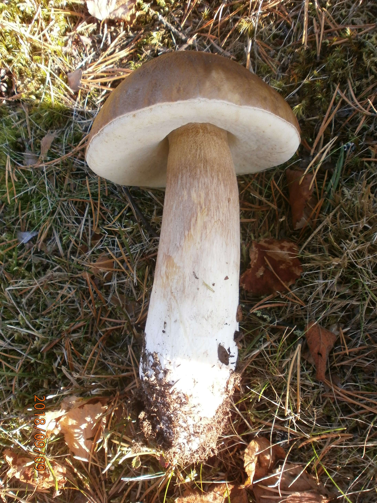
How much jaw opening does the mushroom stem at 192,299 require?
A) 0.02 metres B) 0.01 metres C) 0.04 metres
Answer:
C
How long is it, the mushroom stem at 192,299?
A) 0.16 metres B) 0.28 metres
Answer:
A
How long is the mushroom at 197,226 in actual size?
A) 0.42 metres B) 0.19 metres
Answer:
B
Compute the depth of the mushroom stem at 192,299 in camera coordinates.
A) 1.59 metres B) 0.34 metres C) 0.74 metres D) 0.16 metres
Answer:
D
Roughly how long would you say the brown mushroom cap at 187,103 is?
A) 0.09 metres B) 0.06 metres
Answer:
A
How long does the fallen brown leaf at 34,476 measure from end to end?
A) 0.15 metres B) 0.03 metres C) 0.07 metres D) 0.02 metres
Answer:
B
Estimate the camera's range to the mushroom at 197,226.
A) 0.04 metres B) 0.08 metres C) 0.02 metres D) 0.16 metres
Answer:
D
